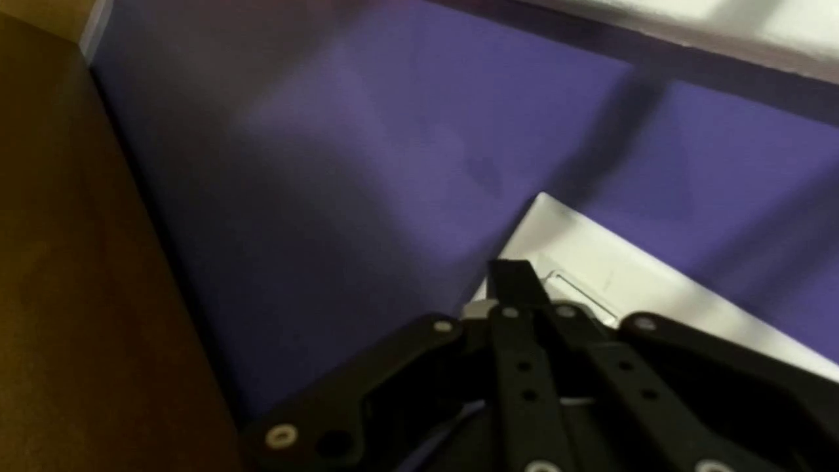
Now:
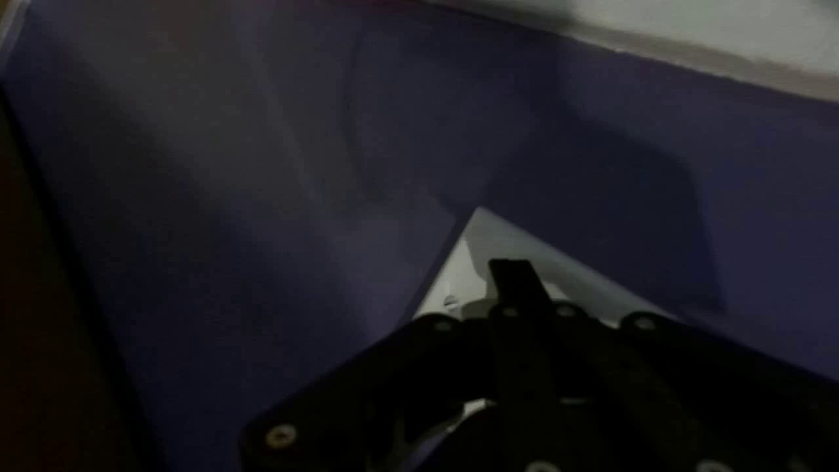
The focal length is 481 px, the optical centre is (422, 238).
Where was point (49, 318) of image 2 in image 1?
[149, 282]
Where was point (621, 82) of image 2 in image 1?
[685, 76]
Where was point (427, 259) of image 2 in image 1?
[490, 240]
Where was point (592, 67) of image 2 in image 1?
[656, 60]
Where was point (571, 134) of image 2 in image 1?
[633, 126]
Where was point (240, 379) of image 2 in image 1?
[316, 342]
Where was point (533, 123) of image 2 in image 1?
[596, 114]
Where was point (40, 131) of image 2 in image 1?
[131, 112]
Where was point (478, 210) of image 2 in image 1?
[541, 195]
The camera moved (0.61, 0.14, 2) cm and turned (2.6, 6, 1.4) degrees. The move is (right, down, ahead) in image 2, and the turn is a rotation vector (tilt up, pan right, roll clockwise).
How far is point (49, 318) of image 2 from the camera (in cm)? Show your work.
Match in image 1: (149, 282)
Lens distortion: small
Corrected for the turn = (149, 282) rotated by (-2.6, -6, -1.4) degrees = (78, 316)
Shift in x = 78 - 49 = 29 px
Pixels from centre = 78 - 422 = -344 px
Depth = (focal length * move right - pixels from centre * move ahead) / shift = (481 * 0.61 - (-344) * 2) / 29 = (293.41 - (-688)) / 29 = 981.41 / 29 = 33.8 cm
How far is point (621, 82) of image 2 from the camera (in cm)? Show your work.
Match in image 1: (685, 76)
Lens distortion: small
Corrected for the turn = (685, 76) rotated by (-2.6, -6, -1.4) degrees = (616, 102)
Shift in y = 102 - 82 = 20 px
Pixels from centre = 102 - 238 = -136 px
Depth = (focal length * move down - pixels from centre * move ahead) / shift = (481 * 0.14 - (-136) * 2) / 20 = (67.34 - (-272)) / 20 = 339.34 / 20 = 17.0 cm
